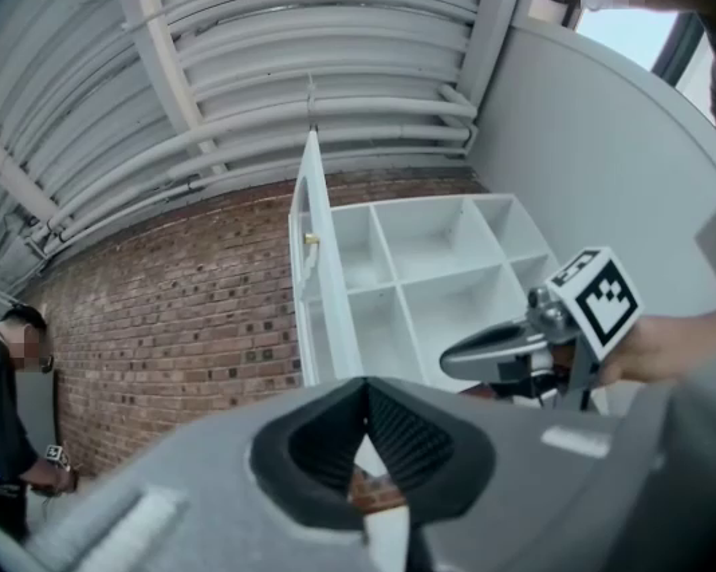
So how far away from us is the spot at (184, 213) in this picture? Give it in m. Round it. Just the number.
1.11
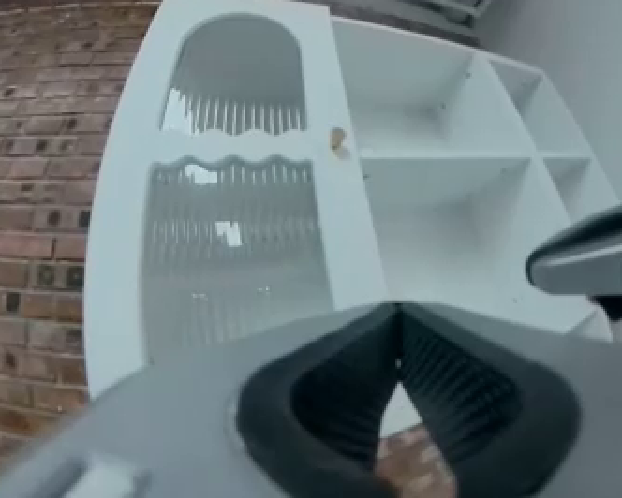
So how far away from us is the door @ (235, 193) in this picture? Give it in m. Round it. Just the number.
0.33
